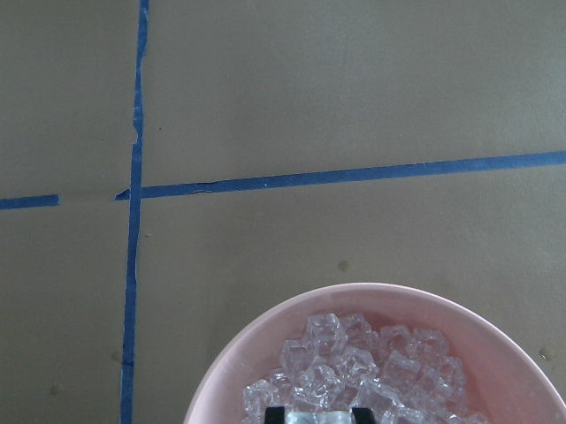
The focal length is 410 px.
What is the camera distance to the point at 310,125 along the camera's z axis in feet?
1.136

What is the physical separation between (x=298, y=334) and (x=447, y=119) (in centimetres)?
20.8

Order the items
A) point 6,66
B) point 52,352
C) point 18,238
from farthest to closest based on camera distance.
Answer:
point 6,66 > point 18,238 > point 52,352

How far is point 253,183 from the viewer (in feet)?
1.125

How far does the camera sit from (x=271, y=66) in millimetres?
363

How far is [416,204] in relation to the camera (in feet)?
1.054

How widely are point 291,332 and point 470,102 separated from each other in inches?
9.15

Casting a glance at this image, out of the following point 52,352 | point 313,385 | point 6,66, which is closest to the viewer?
point 313,385

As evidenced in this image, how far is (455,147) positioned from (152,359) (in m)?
0.294

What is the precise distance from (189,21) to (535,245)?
352mm

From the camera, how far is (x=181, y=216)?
34.5 centimetres

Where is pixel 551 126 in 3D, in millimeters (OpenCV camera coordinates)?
(209, -66, 319)

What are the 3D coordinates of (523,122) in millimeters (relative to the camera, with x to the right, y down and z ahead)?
(190, -70, 323)

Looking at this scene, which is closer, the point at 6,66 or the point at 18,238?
the point at 18,238

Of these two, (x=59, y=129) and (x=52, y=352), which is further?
(x=59, y=129)

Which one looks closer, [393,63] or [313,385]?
[313,385]

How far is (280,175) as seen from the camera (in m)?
0.341

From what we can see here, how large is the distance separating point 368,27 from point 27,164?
13.06 inches

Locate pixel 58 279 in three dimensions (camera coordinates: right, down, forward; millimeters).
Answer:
(-192, 59, 348)

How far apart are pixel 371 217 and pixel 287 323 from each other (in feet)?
0.392

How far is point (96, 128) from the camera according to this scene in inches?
14.71

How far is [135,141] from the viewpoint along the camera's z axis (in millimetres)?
365

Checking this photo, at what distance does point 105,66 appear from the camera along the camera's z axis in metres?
0.386
